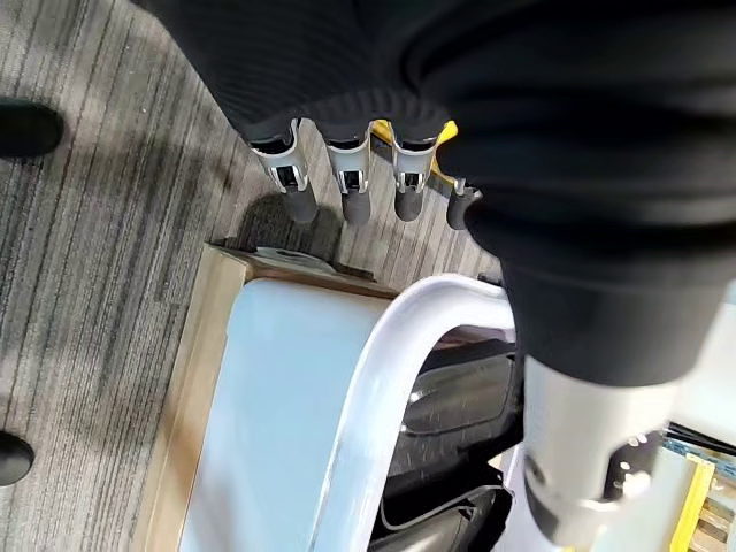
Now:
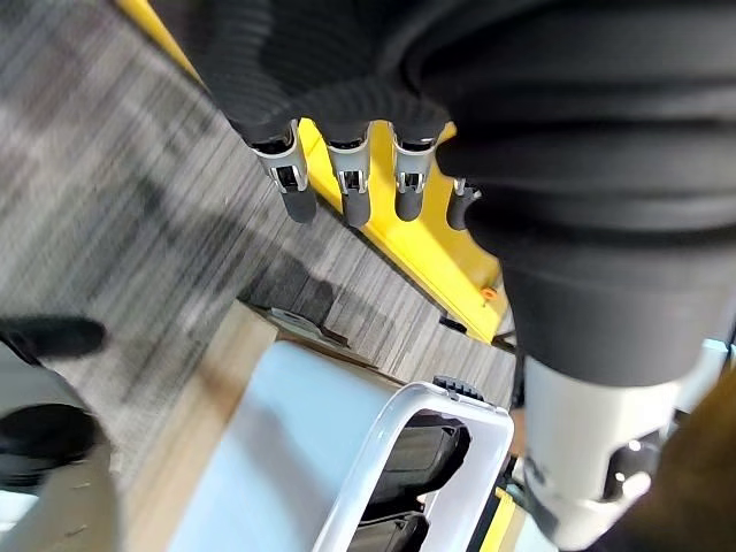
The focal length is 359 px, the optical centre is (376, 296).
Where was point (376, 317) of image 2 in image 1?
[403, 241]
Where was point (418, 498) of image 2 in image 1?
[489, 463]
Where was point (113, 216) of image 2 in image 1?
out of view
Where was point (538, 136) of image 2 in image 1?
on the gripper
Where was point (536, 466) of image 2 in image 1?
on the gripper
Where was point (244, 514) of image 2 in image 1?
[235, 523]
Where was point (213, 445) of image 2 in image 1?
[202, 430]
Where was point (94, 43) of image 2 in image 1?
out of view
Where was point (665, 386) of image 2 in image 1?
on the gripper
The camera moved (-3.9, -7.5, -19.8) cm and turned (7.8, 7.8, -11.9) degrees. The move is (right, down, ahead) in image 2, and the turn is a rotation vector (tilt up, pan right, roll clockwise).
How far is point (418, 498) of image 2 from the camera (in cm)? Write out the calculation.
Match in image 1: (489, 463)
Lens distortion: small
With the camera's turn undone = (489, 463) rotated by (-7.8, -7.8, 11.9) degrees = (401, 537)
Shift in y = 537 - 498 = 39 px
Pixels from centre = 537 - 296 = 241 px
Depth = (focal length · move down - pixels from centre · move ahead) / shift = (359 · (-7.5) - 241 · (-19.8)) / 39 = (-2692.5 - (-4771.8)) / 39 = 2079.3 / 39 = 53.3 cm
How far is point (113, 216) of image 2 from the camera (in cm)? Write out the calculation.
Match in image 1: out of view, so can't triangulate
Depth ≈ 56.1 cm
